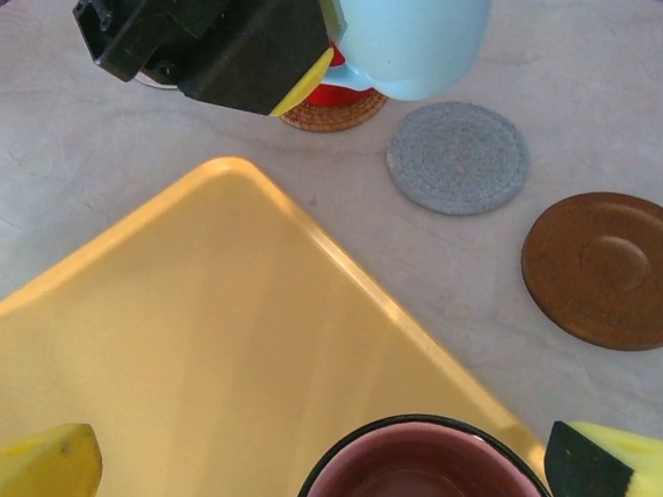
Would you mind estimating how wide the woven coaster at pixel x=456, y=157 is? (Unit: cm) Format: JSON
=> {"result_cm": 10.3}
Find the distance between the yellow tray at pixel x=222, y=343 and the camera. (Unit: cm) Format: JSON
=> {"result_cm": 30.2}
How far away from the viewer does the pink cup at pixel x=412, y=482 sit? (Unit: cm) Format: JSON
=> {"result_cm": 24.3}
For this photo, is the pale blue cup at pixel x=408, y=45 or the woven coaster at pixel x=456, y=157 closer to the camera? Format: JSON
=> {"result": "pale blue cup"}
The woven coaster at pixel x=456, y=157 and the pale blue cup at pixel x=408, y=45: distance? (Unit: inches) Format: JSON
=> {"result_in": 6.7}
